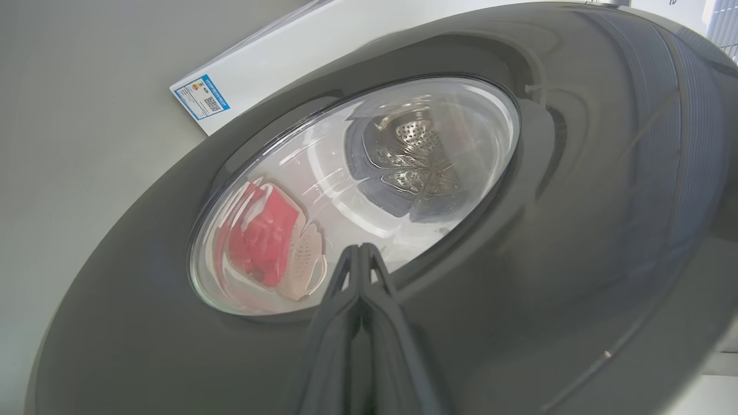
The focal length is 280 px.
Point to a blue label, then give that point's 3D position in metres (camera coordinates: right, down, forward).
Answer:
[202,97], at (-0.320, -0.197, 0.538)

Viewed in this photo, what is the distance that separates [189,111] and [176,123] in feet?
0.13

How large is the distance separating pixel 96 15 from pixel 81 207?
295mm

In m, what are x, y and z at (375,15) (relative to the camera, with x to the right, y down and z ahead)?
(0.009, -0.229, 0.345)

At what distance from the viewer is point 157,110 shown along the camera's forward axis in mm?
492

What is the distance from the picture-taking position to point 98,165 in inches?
16.17

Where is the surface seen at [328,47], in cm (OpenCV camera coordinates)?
(-5.4, -21.2, 39.0)

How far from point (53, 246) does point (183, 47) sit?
38.1cm

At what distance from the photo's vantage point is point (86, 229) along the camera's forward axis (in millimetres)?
395

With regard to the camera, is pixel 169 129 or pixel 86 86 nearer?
pixel 86 86

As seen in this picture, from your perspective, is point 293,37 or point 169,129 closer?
point 293,37

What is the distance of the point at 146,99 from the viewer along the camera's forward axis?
1.561 feet

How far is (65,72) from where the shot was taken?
14.81 inches

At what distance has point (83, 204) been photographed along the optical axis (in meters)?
0.39

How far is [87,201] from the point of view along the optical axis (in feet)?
1.30

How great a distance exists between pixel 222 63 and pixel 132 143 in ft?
0.66

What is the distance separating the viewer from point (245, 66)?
456 millimetres
